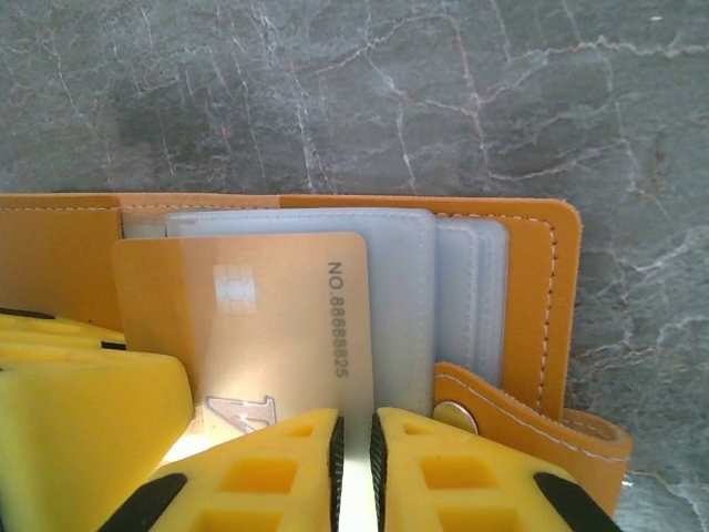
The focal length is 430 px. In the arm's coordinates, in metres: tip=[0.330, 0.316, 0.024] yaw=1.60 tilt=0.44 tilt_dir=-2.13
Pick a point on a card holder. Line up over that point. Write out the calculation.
Card holder: at (543, 288)
Going straight down, the gripper lands at: (360, 425)
Offset right in the image ≈ 0.034 m
Offset up in the image ≈ 0.034 m
Image right, in the arm's axes = (cos(yaw), sin(yaw)) = (cos(1.60), sin(1.60)) = (-0.029, 1.000)
Image up, in the arm's axes = (-sin(yaw), cos(yaw)) = (-1.000, -0.029)
Move = offset right * image right + offset up * image up = 0.034 * (-0.029, 1.000) + 0.034 * (-1.000, -0.029) = (-0.035, 0.033) m
New position = tip + move = (0.330, 0.316) + (-0.035, 0.033) = (0.295, 0.349) m
Distance to move = sqrt((-0.035)^2 + 0.033^2) = 0.048 m
Lined up already (within 0.02 m)? 0.048 >= 0.02, so no
